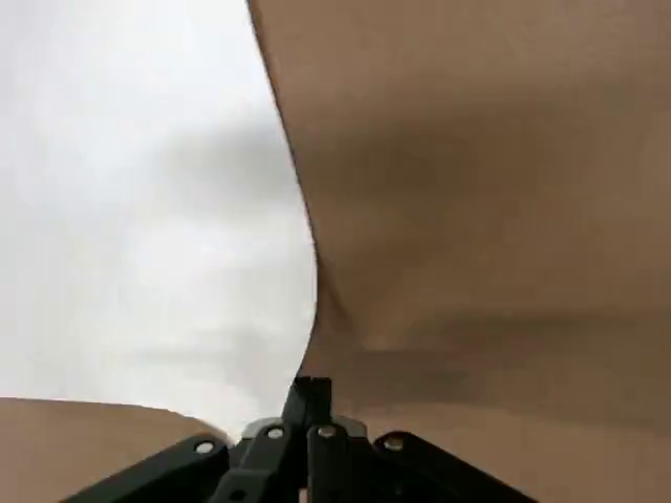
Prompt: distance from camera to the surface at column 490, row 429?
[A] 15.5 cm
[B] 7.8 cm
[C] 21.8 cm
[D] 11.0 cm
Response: [A] 15.5 cm

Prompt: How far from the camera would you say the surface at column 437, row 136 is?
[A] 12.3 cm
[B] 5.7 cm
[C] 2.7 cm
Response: [A] 12.3 cm

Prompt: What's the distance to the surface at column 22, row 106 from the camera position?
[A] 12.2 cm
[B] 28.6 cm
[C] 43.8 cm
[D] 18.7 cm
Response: [D] 18.7 cm

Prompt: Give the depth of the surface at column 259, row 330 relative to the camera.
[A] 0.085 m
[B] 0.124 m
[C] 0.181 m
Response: [C] 0.181 m

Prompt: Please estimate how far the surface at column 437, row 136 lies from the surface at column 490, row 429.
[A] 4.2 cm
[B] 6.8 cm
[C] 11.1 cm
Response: [C] 11.1 cm

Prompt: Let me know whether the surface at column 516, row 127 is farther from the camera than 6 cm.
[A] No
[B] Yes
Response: [B] Yes

